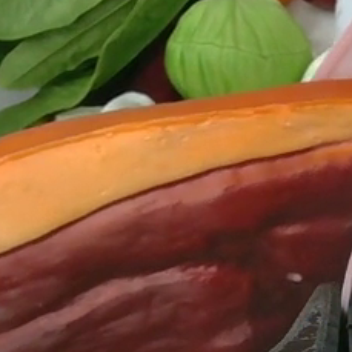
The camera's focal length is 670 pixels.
Question: Can you tell me which is farther away, pixel x=59, y=159 or the green cabbage at x=237, y=45?
Answer: the green cabbage at x=237, y=45

Question: How much more remote from the camera is pixel x=94, y=11 than pixel x=186, y=120 (cm)? Roughly is fine. Spell it out.
Answer: thirty centimetres

Question: What's the straight distance from the green cabbage at x=237, y=45 over to pixel x=209, y=225 (cm)? Roughly is fine. Spell it out.
Answer: twenty-seven centimetres

Question: is the camera less than 40 centimetres away from pixel x=45, y=19
Answer: no

Question: Which one is less deep in the scene, pixel x=54, y=181 or pixel x=73, y=91?
Answer: pixel x=54, y=181

Question: i need the depth for pixel x=209, y=225
[cm] Roughly is fine. Spell it out.
Answer: nineteen centimetres

